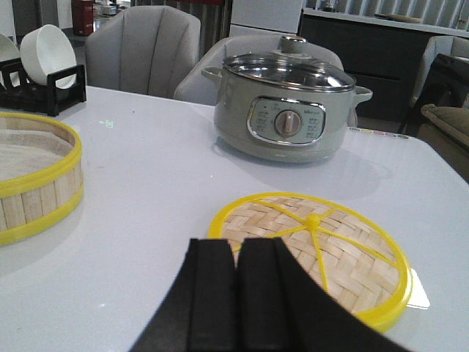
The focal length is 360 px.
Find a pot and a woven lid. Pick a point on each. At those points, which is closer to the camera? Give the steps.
Pot: at (283, 105), depth ≈ 54.9 cm
Woven lid: at (344, 251), depth ≈ 36.8 cm
Comparison: 36.8 < 54.9
Answer: woven lid
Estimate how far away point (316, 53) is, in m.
0.982
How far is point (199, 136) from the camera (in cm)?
69.6
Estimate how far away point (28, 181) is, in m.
0.359
